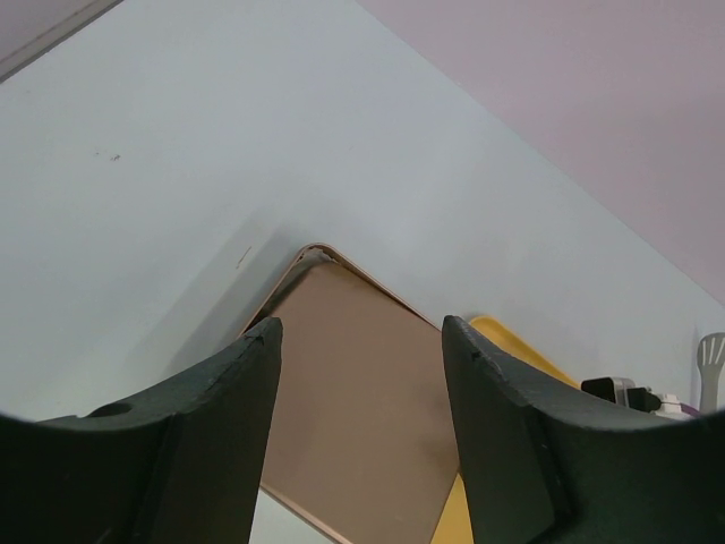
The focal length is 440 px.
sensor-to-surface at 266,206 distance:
0.43 m
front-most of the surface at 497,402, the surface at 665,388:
The surface at 497,402
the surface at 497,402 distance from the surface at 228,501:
0.06 m
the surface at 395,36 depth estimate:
0.58 m
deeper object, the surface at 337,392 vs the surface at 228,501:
The surface at 337,392
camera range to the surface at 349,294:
0.36 m
